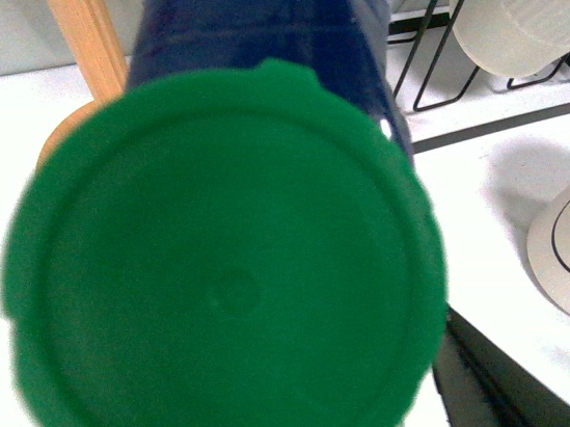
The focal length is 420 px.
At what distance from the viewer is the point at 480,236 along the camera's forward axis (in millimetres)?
262

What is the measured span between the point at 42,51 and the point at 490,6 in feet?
0.964

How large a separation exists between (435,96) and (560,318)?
0.575 ft

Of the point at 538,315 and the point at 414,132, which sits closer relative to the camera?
the point at 538,315

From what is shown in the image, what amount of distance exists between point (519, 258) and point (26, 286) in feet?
0.901

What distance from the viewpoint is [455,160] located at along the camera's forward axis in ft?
0.962

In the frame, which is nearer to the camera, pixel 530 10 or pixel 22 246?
pixel 22 246

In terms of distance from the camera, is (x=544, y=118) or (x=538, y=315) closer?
(x=538, y=315)

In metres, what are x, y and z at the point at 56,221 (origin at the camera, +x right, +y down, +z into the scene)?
(-0.026, 0.001, 0.047)

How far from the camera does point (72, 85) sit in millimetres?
310

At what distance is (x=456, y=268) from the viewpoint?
250mm

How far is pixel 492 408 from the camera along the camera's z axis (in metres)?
0.069

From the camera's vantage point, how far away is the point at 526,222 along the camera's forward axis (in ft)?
0.883

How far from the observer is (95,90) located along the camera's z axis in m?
0.203

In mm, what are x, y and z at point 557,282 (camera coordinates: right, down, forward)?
(154, 39, 228)

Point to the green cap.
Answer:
[224,290]

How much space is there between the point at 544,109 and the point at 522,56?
10.1cm

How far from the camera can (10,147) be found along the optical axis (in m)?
0.280
